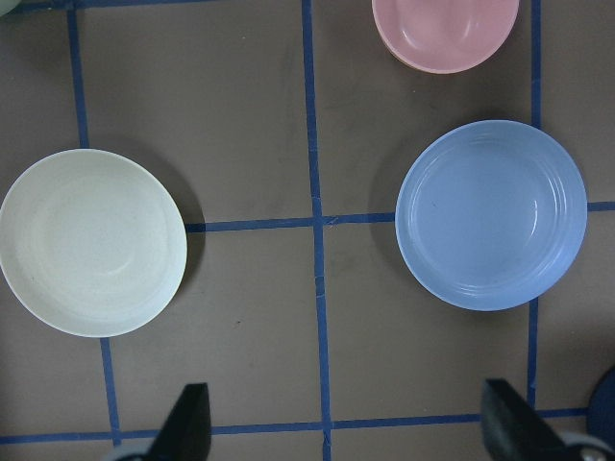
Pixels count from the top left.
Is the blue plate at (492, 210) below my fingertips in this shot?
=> no
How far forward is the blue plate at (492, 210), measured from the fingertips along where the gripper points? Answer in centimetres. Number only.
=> 33.3
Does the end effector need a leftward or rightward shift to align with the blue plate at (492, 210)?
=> right
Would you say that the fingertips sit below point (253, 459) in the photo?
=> no
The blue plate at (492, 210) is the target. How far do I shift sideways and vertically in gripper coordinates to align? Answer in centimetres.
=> 18.4 right and 4.7 up
